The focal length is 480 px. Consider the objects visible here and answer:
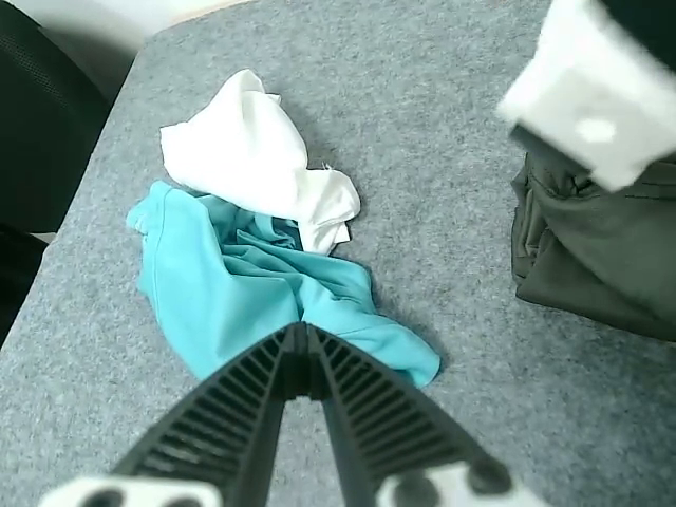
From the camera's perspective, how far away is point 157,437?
8.7 centimetres

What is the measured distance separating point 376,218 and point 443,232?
0.05 m

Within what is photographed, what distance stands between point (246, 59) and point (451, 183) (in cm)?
27.8

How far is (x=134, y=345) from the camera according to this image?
1.224 feet

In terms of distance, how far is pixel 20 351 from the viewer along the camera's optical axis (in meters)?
0.42

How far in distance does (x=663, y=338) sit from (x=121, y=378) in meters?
0.35

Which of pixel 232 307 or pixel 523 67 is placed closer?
pixel 232 307

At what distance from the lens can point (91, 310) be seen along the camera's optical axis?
41.1 cm

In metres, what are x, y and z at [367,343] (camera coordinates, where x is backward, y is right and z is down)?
(-0.265, 0.017, 0.049)

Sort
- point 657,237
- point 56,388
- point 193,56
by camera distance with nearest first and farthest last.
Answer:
1. point 657,237
2. point 56,388
3. point 193,56

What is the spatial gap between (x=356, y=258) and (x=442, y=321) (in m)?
0.07

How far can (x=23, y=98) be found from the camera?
0.58 metres

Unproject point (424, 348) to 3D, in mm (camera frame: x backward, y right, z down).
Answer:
(-264, 48, 51)

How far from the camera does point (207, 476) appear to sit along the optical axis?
80mm

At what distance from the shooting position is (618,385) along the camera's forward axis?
0.24m

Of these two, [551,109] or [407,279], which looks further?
[407,279]

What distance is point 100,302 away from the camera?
41.1 cm

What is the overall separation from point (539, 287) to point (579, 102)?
161 mm

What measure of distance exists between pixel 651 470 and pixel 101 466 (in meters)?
0.33

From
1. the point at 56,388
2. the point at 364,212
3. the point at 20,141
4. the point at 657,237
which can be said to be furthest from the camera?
the point at 20,141

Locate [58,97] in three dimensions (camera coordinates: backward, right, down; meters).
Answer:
(-0.570, -0.331, -0.188)

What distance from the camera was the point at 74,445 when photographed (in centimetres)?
35.3

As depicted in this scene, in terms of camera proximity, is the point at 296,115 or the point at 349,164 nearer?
the point at 349,164
